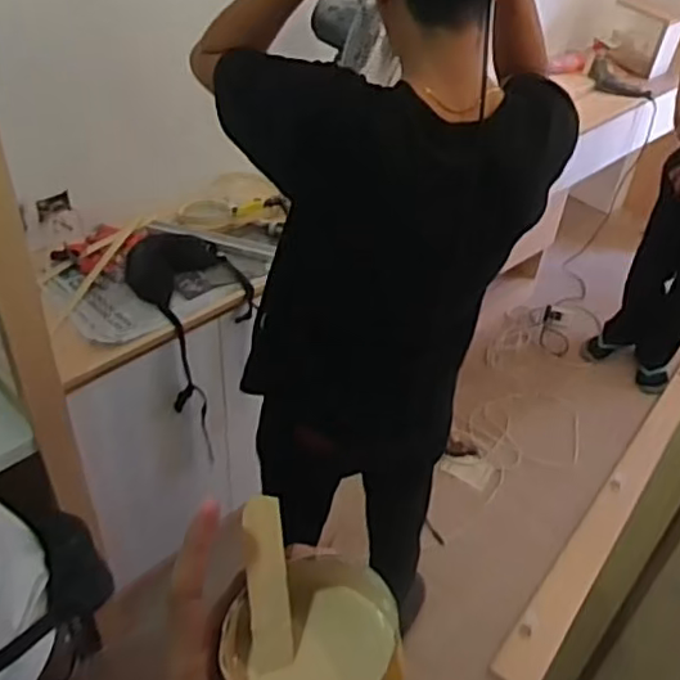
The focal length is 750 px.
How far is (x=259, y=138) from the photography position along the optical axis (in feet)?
3.364

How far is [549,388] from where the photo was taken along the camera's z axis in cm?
275.9

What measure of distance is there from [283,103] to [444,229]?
271mm

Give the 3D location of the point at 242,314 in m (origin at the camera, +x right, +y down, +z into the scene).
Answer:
(-0.225, -0.059, 1.733)

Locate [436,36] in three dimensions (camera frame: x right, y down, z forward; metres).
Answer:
(0.120, -0.377, 0.929)

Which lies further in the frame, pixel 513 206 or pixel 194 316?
pixel 194 316

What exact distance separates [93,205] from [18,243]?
827mm

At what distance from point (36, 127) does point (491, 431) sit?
169.1 cm

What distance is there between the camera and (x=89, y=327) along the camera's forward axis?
1.575 meters

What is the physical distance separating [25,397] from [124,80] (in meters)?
1.002

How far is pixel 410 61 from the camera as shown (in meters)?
0.960

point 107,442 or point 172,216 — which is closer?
point 107,442

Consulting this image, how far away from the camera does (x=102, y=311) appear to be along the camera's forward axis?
5.293 feet

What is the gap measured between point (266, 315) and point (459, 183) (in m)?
0.417

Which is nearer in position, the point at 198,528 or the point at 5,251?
the point at 198,528

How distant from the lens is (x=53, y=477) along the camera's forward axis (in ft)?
4.703

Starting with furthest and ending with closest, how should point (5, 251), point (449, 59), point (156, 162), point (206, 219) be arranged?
point (156, 162) > point (206, 219) > point (5, 251) > point (449, 59)

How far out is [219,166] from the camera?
226.6 cm

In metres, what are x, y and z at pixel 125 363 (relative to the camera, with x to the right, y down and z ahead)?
(-0.433, 0.047, 1.523)

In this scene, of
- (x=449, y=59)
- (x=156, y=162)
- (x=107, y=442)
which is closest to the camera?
(x=449, y=59)

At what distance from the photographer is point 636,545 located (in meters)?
0.434

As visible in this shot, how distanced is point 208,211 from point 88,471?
694mm

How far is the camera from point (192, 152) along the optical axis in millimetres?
2180
